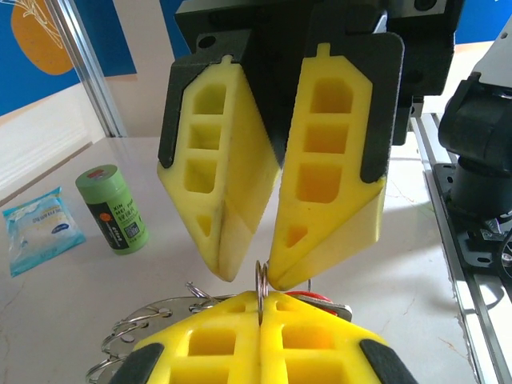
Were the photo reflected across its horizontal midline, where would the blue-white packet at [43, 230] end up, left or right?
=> left
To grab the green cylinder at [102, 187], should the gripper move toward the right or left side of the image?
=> left
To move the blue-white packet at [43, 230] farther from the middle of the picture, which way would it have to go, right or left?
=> left
